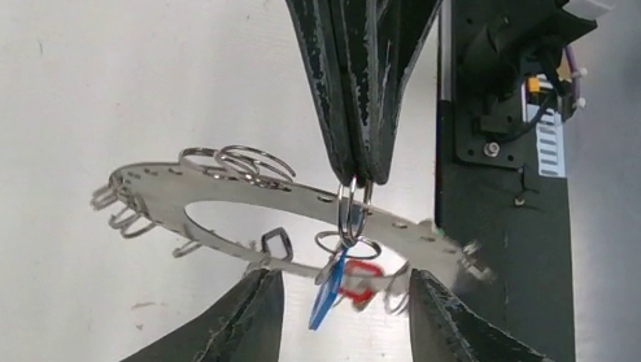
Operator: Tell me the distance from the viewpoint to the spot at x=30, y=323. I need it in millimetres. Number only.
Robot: 417
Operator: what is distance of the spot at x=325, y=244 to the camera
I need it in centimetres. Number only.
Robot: 47.1
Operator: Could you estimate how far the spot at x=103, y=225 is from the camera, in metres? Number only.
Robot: 0.448
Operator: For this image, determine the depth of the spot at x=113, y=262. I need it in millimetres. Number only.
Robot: 440
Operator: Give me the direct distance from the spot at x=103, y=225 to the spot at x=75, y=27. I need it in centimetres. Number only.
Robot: 17.5
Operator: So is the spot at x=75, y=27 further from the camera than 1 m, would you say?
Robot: No
